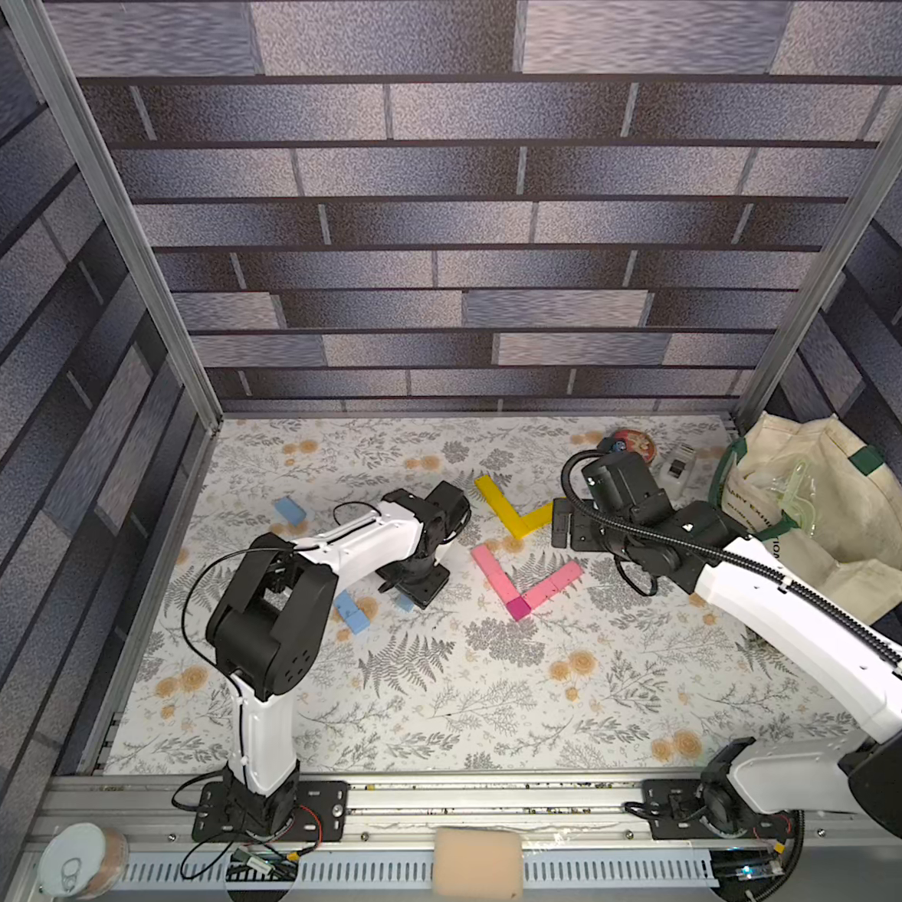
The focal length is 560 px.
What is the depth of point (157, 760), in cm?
80.2
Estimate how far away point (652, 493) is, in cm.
59.4
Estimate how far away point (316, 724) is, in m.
0.832
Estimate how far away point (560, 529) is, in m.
0.730
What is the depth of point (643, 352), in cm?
115.7
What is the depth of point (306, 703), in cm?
85.3
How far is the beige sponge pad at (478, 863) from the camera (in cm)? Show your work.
Real size ≈ 11.8 cm
Edges: (432, 863), (524, 863)
Size in pixels = 524 - 432 = 92 px
Distance from the camera = focal length * real size / size in pixels = 560 * 11.8 / 92 = 71.8 cm
